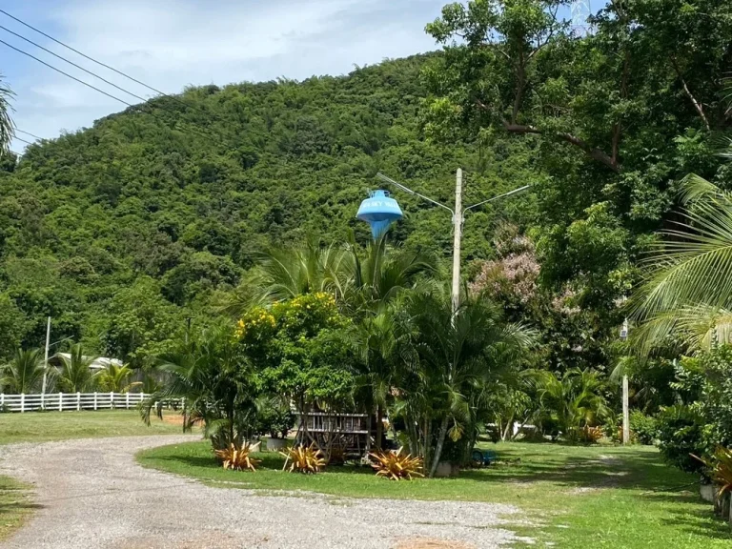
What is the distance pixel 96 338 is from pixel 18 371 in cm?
1720

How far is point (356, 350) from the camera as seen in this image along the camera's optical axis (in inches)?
757

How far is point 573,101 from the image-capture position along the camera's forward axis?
19.8 metres

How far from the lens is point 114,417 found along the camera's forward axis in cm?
3872

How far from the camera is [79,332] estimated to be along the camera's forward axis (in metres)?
66.1

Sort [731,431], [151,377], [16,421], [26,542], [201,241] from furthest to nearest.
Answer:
1. [201,241]
2. [151,377]
3. [16,421]
4. [731,431]
5. [26,542]

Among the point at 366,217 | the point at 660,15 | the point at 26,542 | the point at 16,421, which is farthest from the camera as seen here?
the point at 16,421

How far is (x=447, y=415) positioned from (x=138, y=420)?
22.4 m

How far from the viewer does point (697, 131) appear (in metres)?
17.5

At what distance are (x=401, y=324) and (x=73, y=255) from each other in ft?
184

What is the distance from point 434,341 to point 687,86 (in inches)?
309

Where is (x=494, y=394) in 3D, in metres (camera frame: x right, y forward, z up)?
(2.89, 20.03, -2.70)

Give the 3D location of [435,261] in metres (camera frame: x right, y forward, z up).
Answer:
(2.03, 26.05, 0.38)

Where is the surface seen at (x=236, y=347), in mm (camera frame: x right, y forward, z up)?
(-2905, 19969, -1640)

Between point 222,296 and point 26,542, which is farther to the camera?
point 222,296

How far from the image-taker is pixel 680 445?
15297mm

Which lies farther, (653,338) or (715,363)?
(653,338)

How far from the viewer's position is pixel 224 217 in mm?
74188

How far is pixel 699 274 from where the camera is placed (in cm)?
1186

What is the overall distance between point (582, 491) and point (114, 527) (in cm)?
981

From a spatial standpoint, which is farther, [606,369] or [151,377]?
[151,377]

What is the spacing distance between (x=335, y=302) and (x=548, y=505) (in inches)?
348

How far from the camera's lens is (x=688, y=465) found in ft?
51.1
